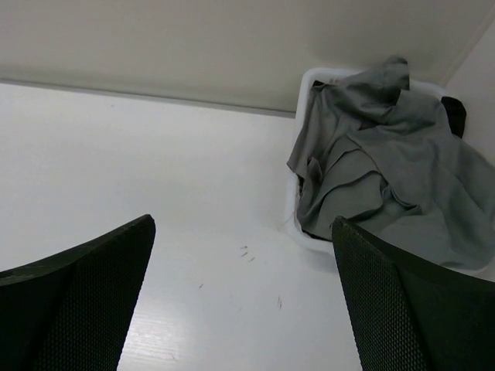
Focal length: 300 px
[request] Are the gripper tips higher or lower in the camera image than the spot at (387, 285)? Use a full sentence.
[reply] In the camera image, the gripper tips appear higher than the spot at (387, 285).
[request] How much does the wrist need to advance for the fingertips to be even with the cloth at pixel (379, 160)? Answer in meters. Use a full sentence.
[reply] Along where the gripper points, the separation between its tips and the cloth at pixel (379, 160) is 0.263m.
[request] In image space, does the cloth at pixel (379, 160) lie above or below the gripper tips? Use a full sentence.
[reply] The cloth at pixel (379, 160) appears above the gripper tips in the camera image.
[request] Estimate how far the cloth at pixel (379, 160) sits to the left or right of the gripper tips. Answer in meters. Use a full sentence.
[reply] Compared with the fingertips, the cloth at pixel (379, 160) sits off to the side by 0.206m right.
